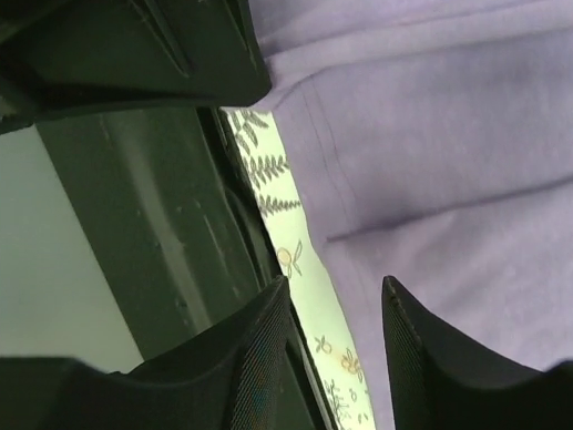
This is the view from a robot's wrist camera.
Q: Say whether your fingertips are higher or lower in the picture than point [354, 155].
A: lower
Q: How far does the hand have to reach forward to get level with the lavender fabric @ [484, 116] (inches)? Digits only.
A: 2.0
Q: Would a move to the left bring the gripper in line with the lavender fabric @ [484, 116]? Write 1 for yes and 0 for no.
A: 0
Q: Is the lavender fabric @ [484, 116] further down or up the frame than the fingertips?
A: up
